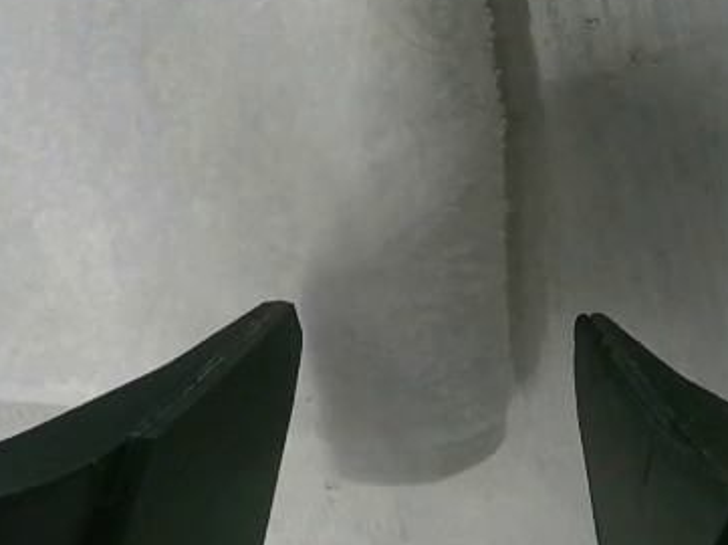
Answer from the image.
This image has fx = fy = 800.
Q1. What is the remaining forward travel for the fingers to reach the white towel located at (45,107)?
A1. 64 mm more.

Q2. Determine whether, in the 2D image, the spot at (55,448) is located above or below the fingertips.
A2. The spot at (55,448) appears below the fingertips in the 2D image.

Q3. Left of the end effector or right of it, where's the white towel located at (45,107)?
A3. Left for the white towel located at (45,107).

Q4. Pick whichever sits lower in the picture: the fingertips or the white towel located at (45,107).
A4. The fingertips are lower in the picture.

